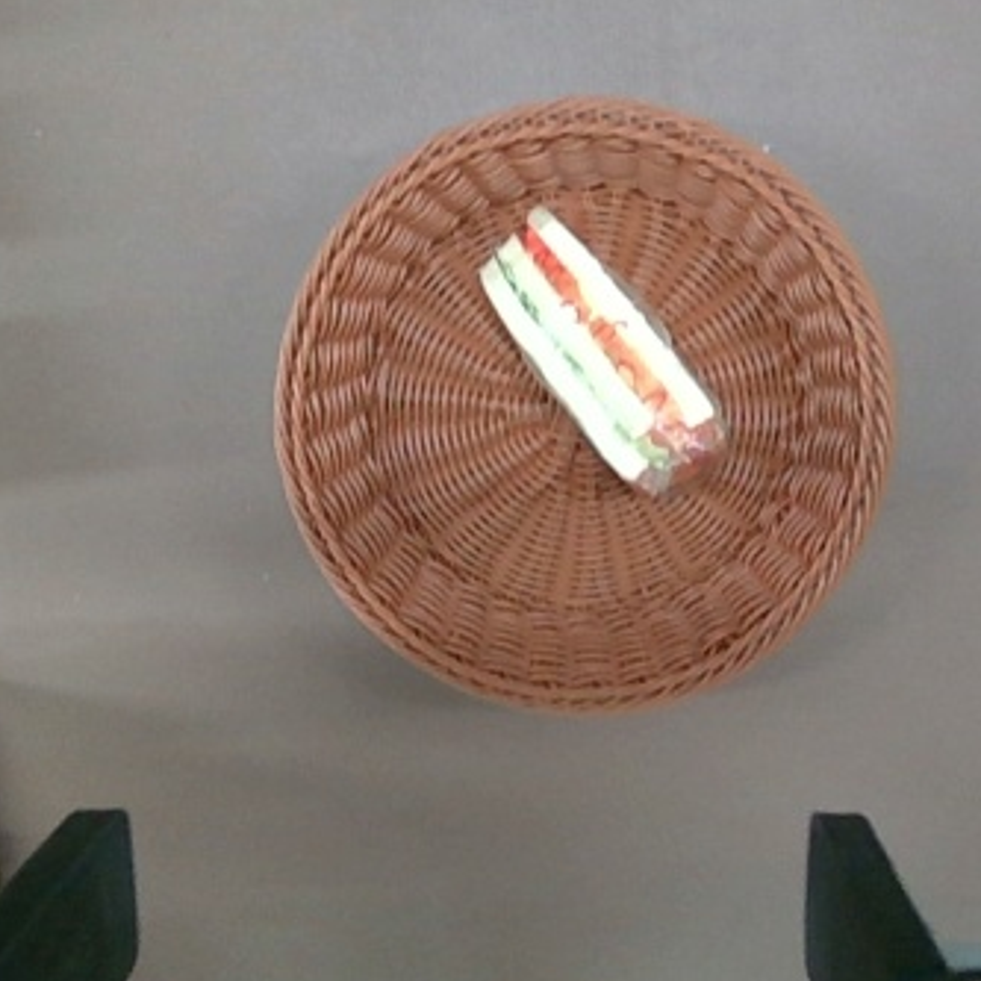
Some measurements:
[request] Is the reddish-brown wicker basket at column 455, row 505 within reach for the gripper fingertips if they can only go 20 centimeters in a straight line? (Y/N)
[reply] N
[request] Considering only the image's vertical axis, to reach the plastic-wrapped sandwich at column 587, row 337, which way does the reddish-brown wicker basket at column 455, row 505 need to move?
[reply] up
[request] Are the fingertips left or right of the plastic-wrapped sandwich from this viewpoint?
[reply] left
